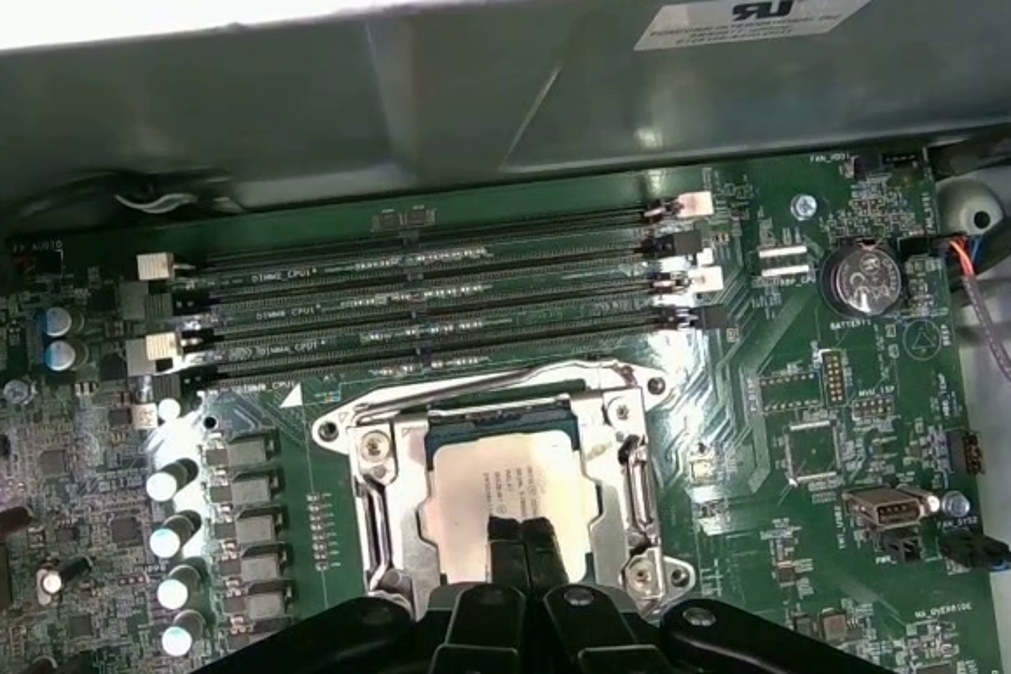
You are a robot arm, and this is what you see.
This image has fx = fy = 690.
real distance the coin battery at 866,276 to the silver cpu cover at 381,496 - 15 centimeters.
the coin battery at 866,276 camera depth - 20 centimeters.
